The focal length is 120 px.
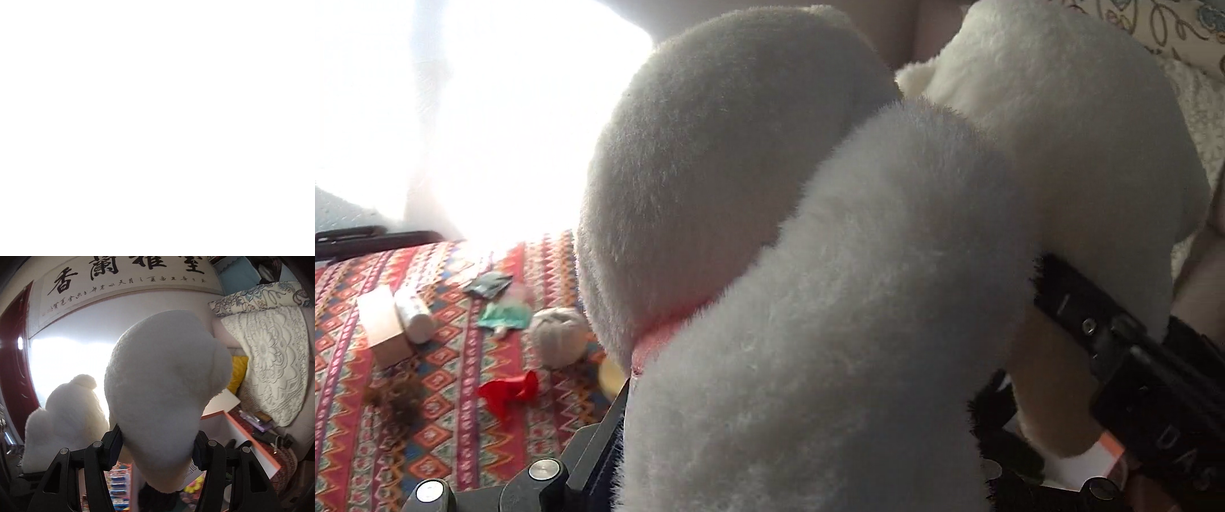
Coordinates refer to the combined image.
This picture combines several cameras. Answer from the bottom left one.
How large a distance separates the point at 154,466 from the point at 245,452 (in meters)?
0.073

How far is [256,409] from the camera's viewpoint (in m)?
0.485

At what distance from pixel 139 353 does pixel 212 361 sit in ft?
0.153

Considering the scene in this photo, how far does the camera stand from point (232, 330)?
553 millimetres

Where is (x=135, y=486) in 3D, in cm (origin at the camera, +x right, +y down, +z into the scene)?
(-5.2, 26.3, 25.0)

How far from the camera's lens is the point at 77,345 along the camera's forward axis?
28.64 inches

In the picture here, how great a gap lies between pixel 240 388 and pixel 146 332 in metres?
0.742

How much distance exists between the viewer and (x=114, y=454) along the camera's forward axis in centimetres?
7.5

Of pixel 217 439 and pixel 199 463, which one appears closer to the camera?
pixel 199 463

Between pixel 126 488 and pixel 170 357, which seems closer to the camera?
pixel 170 357

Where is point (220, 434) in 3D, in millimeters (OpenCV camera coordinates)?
(267, 182, 424)

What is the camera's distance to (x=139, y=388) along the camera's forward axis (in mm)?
77

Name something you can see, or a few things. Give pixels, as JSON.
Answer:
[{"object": "orange box", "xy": [262, 453]}]

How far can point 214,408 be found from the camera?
52.7 cm

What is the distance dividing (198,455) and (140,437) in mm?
45

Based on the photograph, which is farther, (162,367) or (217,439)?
(217,439)

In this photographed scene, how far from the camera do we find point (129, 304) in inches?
27.24

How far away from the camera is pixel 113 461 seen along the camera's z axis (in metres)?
0.070
